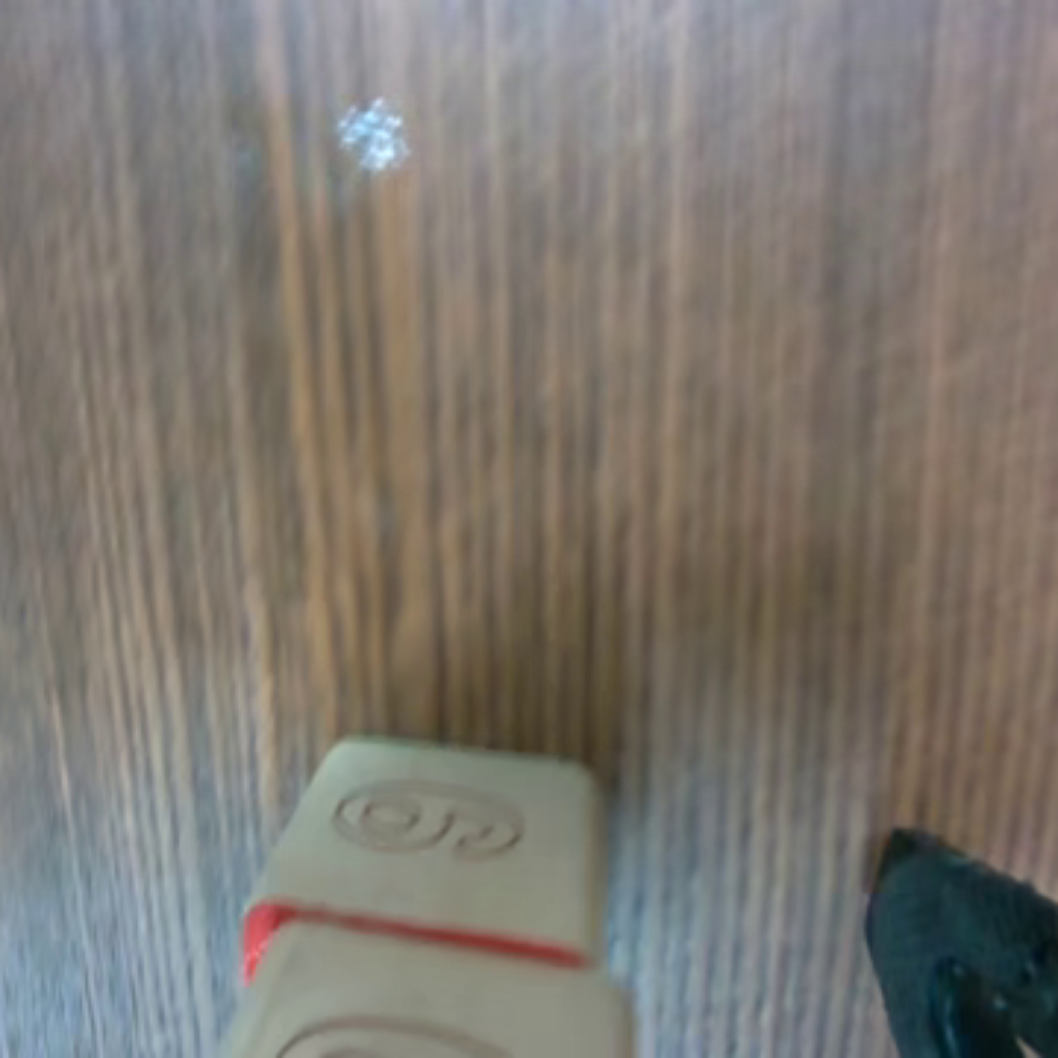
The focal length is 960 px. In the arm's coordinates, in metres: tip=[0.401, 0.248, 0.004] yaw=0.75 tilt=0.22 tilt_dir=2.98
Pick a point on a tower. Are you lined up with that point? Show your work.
Tower: at (421, 839)
Spot straight below the gripper: (409, 876)
Offset right in the image ≈ 0.001 m
Offset up in the image ≈ 0.007 m
Image right, in the arm's axes = (cos(yaw), sin(yaw)) = (cos(0.75), sin(0.75)) = (0.732, 0.682)
Image up, in the arm's axes = (-sin(yaw), cos(yaw)) = (-0.682, 0.732)
Move = offset right * image right + offset up * image up = 0.001 * (0.732, 0.682) + 0.007 * (-0.682, 0.732) = (-0.004, 0.006) m
Goal = tip + move = (0.401, 0.248) + (-0.004, 0.006) = (0.397, 0.254) m
Distance to move = sqrt((-0.004)^2 + 0.006^2) = 0.007 m
Lined up (within 0.02 m)? 0.007 < 0.02, so yes
